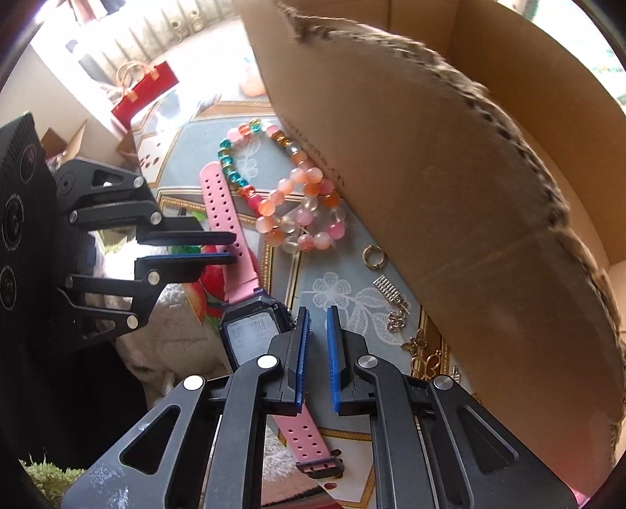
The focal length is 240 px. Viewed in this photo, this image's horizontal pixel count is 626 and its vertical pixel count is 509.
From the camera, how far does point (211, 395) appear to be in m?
0.057

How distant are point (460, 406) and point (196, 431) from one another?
0.229ft

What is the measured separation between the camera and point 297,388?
64 millimetres

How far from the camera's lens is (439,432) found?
43mm

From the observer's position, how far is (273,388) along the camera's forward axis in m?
0.061

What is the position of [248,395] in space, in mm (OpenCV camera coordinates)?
(-19, 36, 54)

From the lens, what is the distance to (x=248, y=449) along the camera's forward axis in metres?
0.038

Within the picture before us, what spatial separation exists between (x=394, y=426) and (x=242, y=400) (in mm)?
38

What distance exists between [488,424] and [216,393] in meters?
0.077

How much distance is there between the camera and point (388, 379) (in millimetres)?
61

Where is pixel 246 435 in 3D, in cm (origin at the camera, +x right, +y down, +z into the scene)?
(-1.7, 4.0, 4.1)

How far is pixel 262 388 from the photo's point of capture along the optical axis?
6.1 centimetres

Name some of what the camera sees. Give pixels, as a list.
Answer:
- butterfly charm (417, 342)
- gold ring (375, 257)
- comb-shaped charm (387, 288)

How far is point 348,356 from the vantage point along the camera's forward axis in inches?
3.06

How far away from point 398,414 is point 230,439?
40 millimetres
